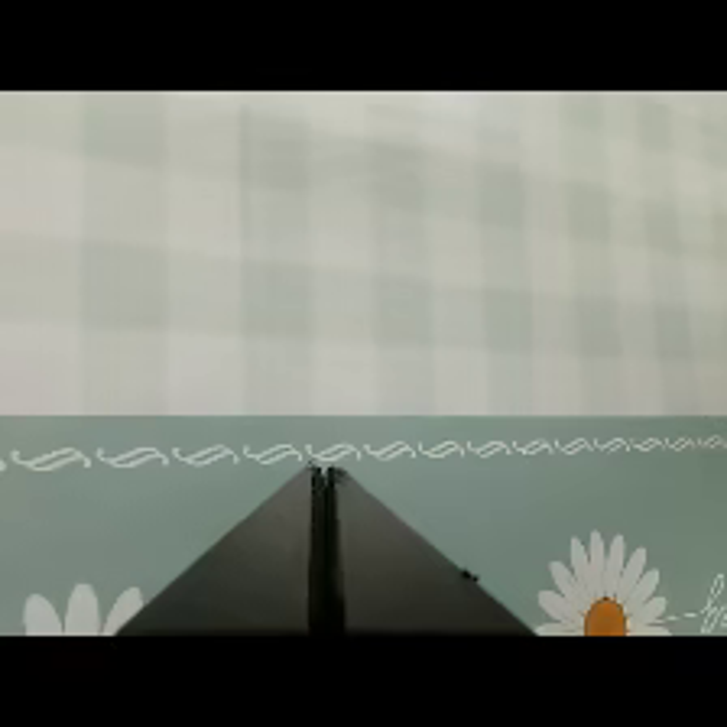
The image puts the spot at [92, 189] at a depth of 347 mm.
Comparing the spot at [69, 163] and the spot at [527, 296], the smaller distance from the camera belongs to the spot at [69, 163].
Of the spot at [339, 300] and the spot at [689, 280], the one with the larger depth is the spot at [689, 280].
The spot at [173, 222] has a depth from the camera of 365 mm.
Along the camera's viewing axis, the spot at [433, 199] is 445 mm out.
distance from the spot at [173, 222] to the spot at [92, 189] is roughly 39 mm
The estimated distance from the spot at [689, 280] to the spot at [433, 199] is 226 mm.
